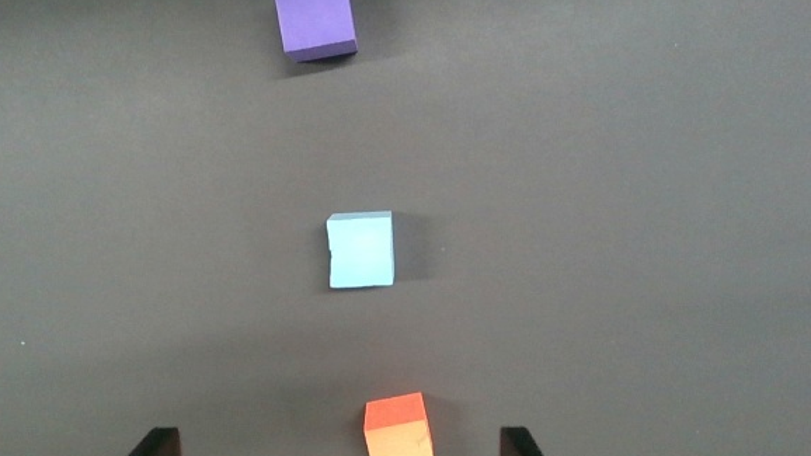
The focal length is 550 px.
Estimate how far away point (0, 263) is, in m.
0.572
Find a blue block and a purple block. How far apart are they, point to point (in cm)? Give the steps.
Blue block: at (362, 251), depth ≈ 50.1 cm
Purple block: at (316, 11), depth ≈ 46.1 cm
Difference in the image plane ≈ 20.8 cm
Depth difference = 50.1 - 46.1 = 4.0 cm
Straight-line distance = sqrt(difference in the image plane^2 + depth difference^2) = sqrt(20.8^2 + 4.0^2) = 21.2 cm
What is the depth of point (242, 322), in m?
0.575
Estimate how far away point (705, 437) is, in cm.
58.1
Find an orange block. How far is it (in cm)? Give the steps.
Location: (399, 441)
Opposite edges: (367, 446), (432, 433)
Size in pixels = sqrt((432 - 367)^2 + (446 - 433)^2) = 66 px
Actual size ≈ 6.5 cm
Depth = focal length * actual size / size in pixels = 550 * 6.5 / 66 = 54.2 cm
